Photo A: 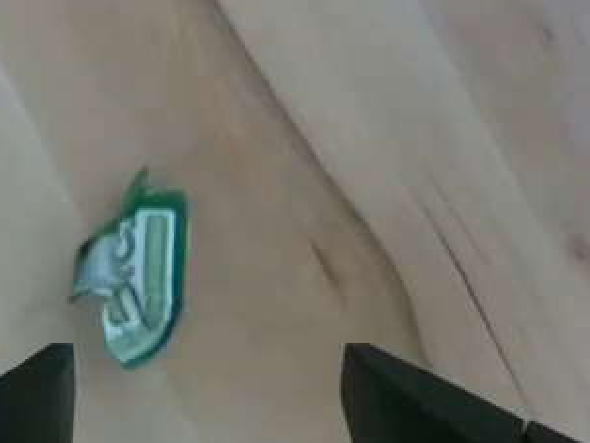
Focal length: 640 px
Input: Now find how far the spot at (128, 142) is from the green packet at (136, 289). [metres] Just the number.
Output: 0.035
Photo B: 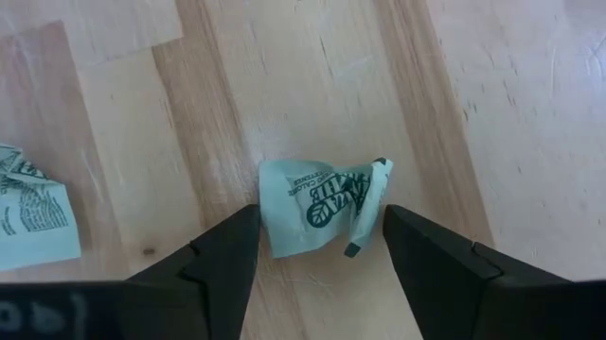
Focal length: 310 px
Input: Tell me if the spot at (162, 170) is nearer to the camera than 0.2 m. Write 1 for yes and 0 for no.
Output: 1
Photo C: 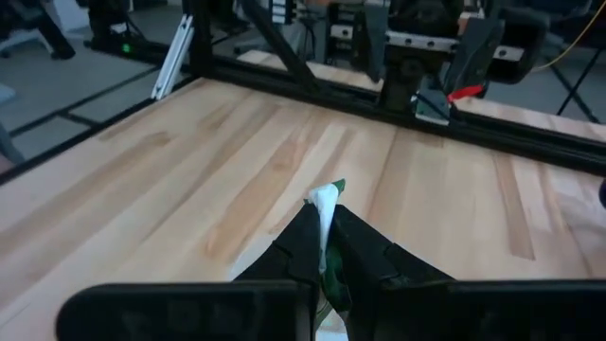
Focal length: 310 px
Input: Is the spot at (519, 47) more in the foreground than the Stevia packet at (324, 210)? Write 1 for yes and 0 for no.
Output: 0
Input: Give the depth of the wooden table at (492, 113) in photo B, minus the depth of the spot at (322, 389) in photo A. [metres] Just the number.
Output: -0.035
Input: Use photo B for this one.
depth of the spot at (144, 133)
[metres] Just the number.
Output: 0.117
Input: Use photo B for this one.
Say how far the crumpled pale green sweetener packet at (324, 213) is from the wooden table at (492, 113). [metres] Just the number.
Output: 0.071
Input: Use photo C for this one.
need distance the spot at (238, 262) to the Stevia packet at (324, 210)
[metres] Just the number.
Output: 0.200
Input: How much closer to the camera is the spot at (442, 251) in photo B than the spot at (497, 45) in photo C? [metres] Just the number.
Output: 0.180
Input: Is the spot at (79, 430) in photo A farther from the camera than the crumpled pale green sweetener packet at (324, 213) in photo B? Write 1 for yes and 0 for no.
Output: 1
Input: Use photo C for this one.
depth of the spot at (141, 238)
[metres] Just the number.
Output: 0.287
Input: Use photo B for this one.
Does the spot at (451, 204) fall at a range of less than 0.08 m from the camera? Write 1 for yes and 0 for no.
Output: 0
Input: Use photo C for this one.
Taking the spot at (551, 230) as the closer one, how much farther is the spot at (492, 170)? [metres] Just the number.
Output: 0.078
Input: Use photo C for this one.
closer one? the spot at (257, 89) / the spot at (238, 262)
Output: spot at (238, 262)
